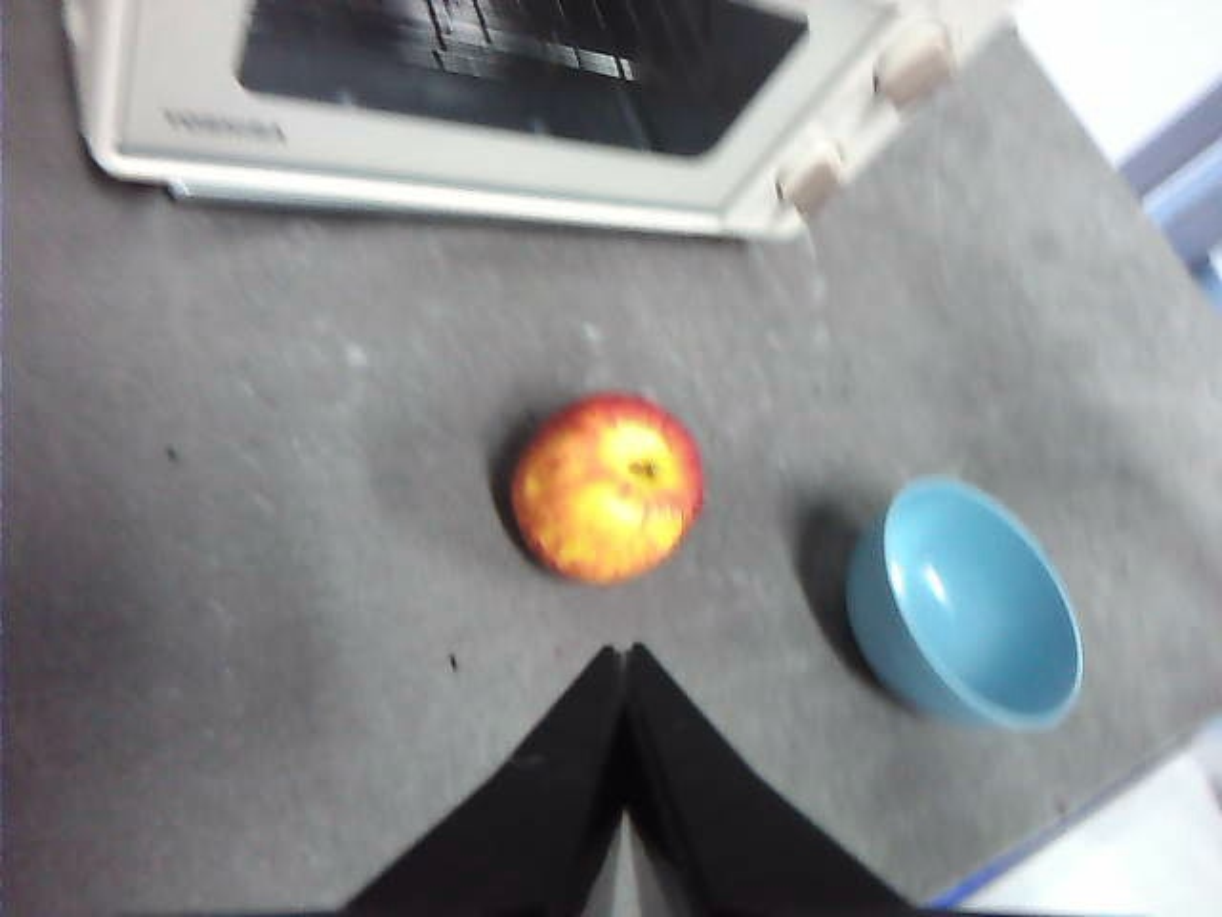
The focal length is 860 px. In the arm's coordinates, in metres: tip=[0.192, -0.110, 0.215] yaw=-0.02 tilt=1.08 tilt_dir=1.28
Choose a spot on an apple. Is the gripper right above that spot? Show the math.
Apple: pixel (606, 488)
Going straight down, the gripper lands: below the picture
Gap right in the picture ~ 0.056 m
Gap up in the picture ~ 0.133 m
Picture right, in the arm's axes = (cos(yaw), sin(yaw)) = (cos(-0.02), sin(-0.02)) = (1.000, -0.020)
Picture up, in the arm's axes = (-sin(yaw), cos(yaw)) = (0.020, 1.000)
Move = gap right * picture right + gap up * picture up = 0.056 * (1.000, -0.020) + 0.133 * (0.020, 1.000) = (0.059, 0.132) m
Target = tip + move = (0.192, -0.110) + (0.059, 0.132) = (0.251, 0.022) m
Distance to move = sqrt(0.059**2 + 0.132**2) = 0.145 m
Lined up (within 0.02 m)? 0.145 >= 0.02, so no
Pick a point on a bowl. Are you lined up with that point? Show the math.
Bowl: pixel (965, 602)
Going straight down, the gripper lands: below the picture
Gap right in the picture ~ 0.291 m
Gap up in the picture ~ 0.169 m
Picture right, in the arm's axes = (cos(yaw), sin(yaw)) = (cos(-0.02), sin(-0.02)) = (1.000, -0.020)
Picture up, in the arm's axes = (-sin(yaw), cos(yaw)) = (0.020, 1.000)
Move = gap right * picture right + gap up * picture up = 0.291 * (1.000, -0.020) + 0.169 * (0.020, 1.000) = (0.294, 0.163) m
Target = tip + move = (0.192, -0.110) + (0.294, 0.163) = (0.486, 0.053) m
Distance to move = sqrt(0.294**2 + 0.163**2) = 0.336 m
Lined up (within 0.02 m)? 0.336 >= 0.02, so no
